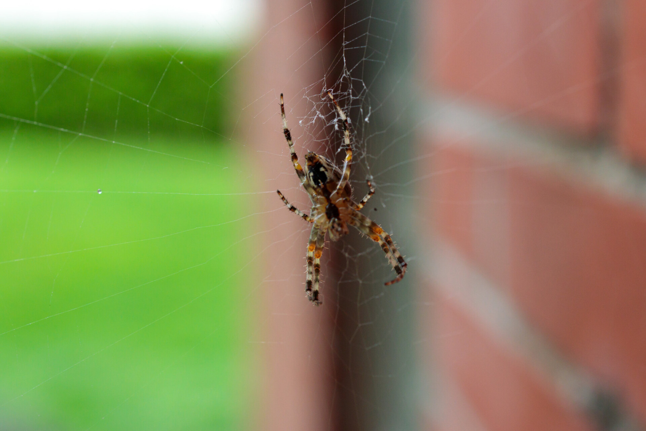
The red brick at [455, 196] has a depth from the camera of 17.8 inches.
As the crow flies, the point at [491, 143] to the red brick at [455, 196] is 2.3 inches.
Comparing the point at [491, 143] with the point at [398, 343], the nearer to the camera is the point at [491, 143].
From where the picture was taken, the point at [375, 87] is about 20.9 inches away.
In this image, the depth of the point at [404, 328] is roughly 23.1 inches.
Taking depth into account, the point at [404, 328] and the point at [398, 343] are 0.7 inches apart.
